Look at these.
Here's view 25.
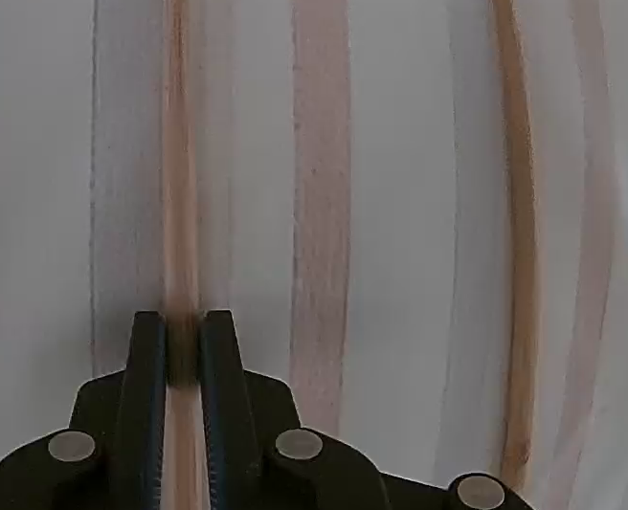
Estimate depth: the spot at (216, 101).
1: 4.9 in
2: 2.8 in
1
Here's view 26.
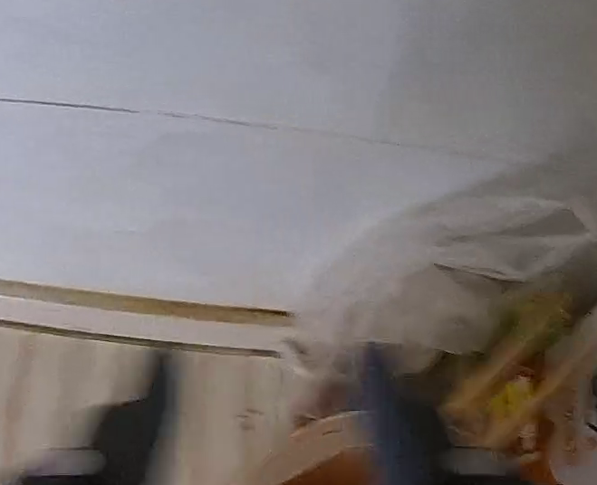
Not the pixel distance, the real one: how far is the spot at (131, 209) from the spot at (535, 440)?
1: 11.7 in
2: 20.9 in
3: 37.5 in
1
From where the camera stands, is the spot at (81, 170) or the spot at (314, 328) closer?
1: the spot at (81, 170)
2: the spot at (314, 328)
1
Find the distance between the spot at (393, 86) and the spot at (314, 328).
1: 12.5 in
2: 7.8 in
2
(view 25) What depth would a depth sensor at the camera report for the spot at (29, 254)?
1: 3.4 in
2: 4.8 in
2
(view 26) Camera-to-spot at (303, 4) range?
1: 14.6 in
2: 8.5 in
2
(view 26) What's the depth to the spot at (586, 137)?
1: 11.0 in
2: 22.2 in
1
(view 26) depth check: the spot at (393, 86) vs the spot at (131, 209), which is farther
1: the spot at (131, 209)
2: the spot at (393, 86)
1
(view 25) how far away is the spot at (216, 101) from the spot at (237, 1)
1.0 in
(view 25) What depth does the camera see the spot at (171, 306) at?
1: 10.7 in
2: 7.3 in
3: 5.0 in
3
